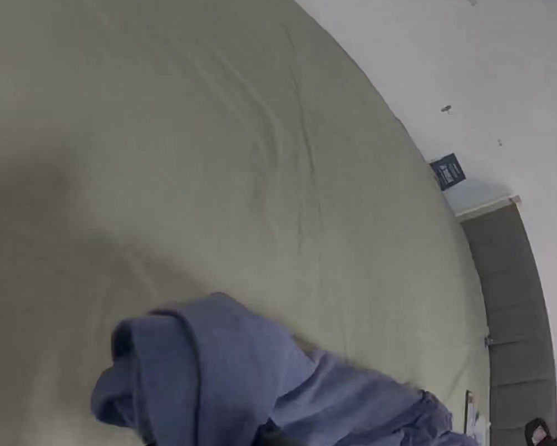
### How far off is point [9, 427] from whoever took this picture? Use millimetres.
Close to 95 mm.

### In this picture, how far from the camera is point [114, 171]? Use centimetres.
Its depth is about 20.5 cm.

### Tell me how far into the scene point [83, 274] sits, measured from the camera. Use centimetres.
Point [83, 274] sits about 16.3 cm away.

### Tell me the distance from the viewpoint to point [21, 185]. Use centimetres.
15.1 cm or so.

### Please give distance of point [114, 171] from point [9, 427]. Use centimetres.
Somewhere around 18.0 cm.

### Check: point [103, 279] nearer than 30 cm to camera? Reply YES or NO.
YES

